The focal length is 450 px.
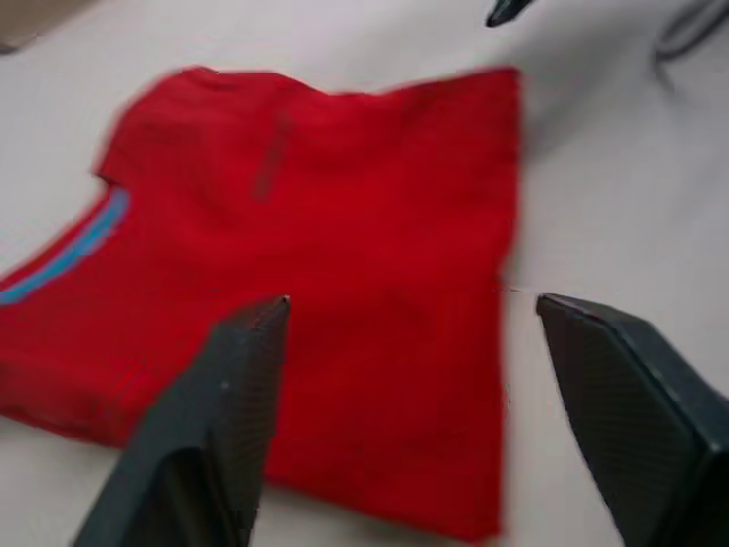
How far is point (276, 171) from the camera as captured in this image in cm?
26.4

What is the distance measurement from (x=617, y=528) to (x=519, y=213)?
5.94 inches

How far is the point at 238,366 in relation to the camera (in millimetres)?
66

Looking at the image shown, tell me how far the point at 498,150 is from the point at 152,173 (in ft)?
0.700

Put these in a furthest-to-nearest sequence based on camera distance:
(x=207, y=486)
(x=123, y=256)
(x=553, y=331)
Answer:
(x=123, y=256) > (x=553, y=331) > (x=207, y=486)

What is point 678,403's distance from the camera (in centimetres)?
6.0

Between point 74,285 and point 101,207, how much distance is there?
2.62 inches

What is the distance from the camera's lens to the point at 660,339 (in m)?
0.071

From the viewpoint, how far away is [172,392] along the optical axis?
64 mm

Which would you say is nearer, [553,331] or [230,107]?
[553,331]

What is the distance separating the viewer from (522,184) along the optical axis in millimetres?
219

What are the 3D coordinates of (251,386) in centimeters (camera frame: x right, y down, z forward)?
(-1.8, 1.8, 7.0)

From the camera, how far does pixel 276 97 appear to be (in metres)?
0.303

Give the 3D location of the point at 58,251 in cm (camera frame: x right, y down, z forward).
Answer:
(-18.8, -1.3, 27.3)

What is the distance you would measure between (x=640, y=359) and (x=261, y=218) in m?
0.196

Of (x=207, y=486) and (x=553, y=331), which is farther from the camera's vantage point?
(x=553, y=331)

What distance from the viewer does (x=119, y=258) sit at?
24.8cm

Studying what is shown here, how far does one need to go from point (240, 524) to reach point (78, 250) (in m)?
0.258

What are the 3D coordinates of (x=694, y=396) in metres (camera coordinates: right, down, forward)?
(0.046, 0.017, 0.062)

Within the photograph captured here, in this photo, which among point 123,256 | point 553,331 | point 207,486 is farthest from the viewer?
point 123,256

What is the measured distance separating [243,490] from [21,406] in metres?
0.191

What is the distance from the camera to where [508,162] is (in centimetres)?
22.5

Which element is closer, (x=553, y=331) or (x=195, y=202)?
(x=553, y=331)
